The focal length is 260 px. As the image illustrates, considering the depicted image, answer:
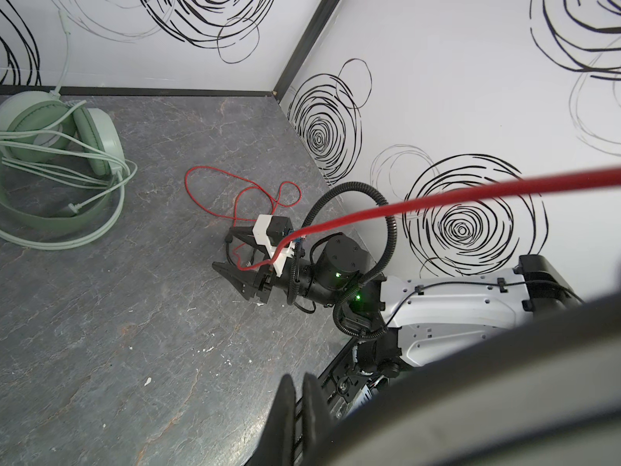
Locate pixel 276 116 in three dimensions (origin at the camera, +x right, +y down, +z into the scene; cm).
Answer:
(-11.1, -34.8, 83.9)

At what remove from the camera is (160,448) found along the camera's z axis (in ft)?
1.18

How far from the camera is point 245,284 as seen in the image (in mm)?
389

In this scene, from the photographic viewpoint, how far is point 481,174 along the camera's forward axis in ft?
2.08

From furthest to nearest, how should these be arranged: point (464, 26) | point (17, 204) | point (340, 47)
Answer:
point (340, 47)
point (464, 26)
point (17, 204)

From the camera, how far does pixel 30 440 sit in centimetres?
29.6

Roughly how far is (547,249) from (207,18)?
2.949 ft

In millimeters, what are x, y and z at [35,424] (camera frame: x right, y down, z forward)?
(-339, 220, 303)

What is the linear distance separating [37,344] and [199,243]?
263 millimetres

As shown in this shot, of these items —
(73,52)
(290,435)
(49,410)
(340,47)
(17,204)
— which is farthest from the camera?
(340,47)

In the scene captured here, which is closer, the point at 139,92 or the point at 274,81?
the point at 139,92

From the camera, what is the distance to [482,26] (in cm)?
55.8

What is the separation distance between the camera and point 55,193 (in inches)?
16.20

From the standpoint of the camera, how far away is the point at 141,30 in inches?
20.54

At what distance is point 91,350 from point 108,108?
440mm

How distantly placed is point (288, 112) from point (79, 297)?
79.6cm

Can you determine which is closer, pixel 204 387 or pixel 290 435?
pixel 290 435

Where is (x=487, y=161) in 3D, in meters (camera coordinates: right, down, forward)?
(0.406, -0.153, 0.619)

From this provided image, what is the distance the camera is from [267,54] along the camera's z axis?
2.511 feet

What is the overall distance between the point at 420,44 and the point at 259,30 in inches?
16.02

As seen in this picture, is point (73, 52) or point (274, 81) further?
point (274, 81)

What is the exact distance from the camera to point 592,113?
497mm

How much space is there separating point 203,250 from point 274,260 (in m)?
0.22
